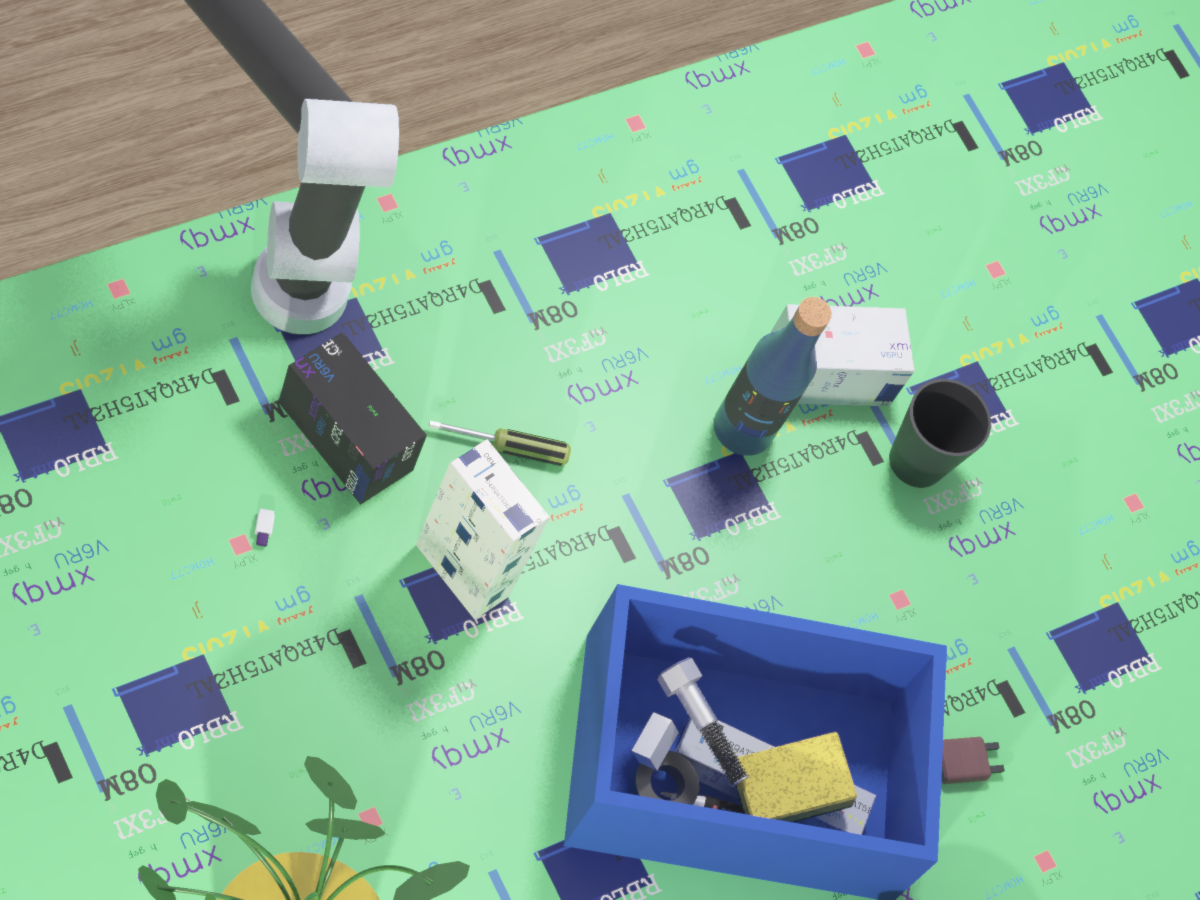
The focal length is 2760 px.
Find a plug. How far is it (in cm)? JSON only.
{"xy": [967, 760], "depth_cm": 250.6}
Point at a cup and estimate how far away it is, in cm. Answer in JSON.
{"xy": [939, 432], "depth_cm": 264.2}
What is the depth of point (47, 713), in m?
2.35
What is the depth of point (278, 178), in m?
3.41
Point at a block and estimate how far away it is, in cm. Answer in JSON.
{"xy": [655, 741], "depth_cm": 237.8}
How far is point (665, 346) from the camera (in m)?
2.64
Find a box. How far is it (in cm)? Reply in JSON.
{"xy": [351, 418], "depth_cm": 244.6}
